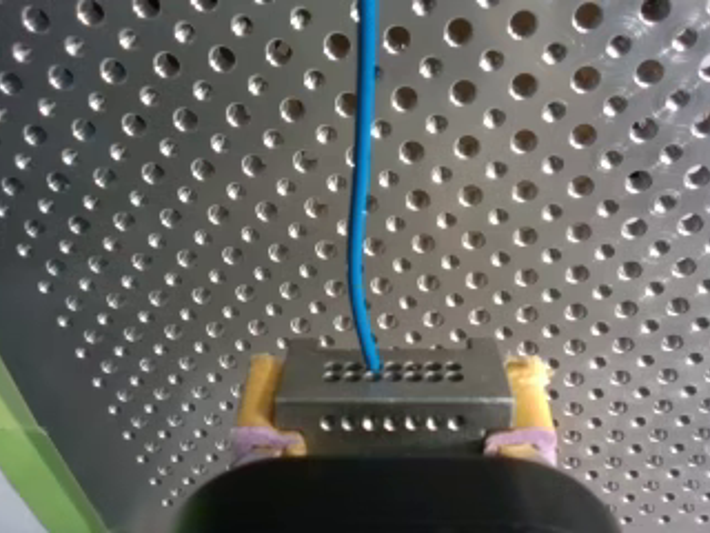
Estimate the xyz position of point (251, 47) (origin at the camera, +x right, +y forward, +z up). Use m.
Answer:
(-0.034, 0.228, 0.073)

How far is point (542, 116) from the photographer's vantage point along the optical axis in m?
0.229

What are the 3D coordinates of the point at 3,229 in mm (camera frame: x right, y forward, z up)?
(-146, 288, 15)

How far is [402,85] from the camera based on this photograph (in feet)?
0.751

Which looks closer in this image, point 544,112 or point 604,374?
point 544,112

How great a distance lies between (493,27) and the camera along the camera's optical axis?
0.703ft

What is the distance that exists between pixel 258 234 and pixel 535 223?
11.1 centimetres

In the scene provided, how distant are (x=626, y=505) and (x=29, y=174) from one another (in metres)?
0.326

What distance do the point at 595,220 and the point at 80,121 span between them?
0.640 ft

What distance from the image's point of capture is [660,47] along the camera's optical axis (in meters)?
0.211

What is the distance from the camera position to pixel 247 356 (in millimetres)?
316

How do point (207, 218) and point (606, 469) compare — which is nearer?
point (207, 218)

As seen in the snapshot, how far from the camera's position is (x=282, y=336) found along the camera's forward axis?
12.02 inches

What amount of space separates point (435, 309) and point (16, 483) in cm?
28.2

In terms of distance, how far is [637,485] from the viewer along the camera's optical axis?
33.8 cm

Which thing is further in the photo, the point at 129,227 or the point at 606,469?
the point at 606,469

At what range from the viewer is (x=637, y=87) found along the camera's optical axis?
0.718 feet

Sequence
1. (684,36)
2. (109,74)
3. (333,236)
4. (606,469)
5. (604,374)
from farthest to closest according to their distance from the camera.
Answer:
(606,469)
(604,374)
(333,236)
(109,74)
(684,36)

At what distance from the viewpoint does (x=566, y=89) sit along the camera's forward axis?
0.730ft

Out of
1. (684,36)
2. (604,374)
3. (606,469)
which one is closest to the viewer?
(684,36)

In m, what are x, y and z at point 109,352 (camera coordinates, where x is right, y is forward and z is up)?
(-0.117, 0.325, -0.041)

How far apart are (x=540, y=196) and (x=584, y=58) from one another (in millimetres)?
52

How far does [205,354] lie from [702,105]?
23.0 cm
